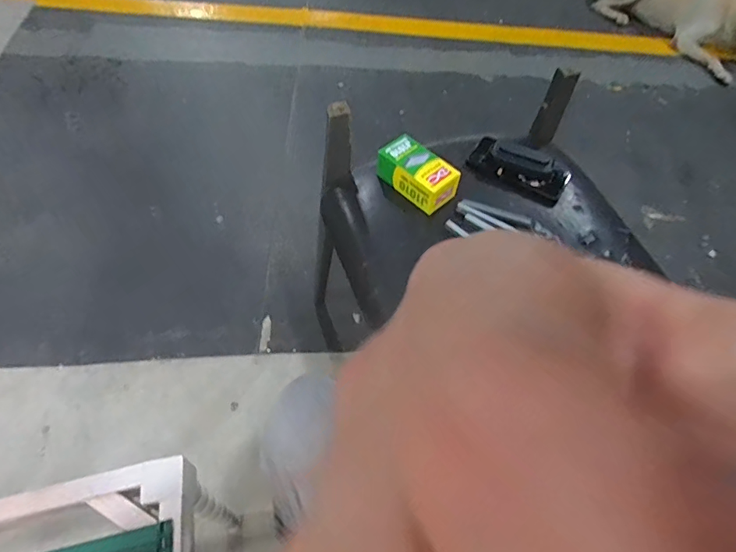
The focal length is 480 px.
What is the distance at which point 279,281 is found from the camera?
121.4 cm

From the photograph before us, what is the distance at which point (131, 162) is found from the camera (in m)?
1.45

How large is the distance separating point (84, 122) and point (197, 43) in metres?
0.53

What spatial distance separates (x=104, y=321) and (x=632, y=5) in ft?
7.29

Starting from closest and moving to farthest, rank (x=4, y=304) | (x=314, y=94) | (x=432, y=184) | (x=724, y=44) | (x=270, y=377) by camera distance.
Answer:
(x=432, y=184)
(x=270, y=377)
(x=4, y=304)
(x=314, y=94)
(x=724, y=44)

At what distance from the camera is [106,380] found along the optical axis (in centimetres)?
105.5

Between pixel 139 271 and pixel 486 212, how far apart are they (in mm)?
928

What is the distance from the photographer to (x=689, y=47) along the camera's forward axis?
1.87 metres

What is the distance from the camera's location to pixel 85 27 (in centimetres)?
180.9

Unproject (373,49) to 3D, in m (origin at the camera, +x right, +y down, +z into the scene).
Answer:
(0.020, -0.887, 1.876)

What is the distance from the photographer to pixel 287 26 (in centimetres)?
188.5

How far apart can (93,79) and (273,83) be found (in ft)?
1.98

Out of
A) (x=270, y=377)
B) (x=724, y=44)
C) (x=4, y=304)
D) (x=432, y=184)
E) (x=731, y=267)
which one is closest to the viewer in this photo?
(x=432, y=184)

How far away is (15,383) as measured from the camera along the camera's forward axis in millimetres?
1046

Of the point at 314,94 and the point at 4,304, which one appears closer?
the point at 4,304

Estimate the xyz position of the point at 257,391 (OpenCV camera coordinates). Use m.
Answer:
(-0.242, 0.253, 1.053)

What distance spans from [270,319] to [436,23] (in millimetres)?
1309

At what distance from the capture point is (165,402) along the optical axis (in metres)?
1.02

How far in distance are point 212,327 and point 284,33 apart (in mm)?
1318

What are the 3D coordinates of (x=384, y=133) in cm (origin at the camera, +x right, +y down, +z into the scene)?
(5.8, -49.1, 165.2)

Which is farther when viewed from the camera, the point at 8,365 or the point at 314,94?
the point at 314,94

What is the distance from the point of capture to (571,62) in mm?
1784
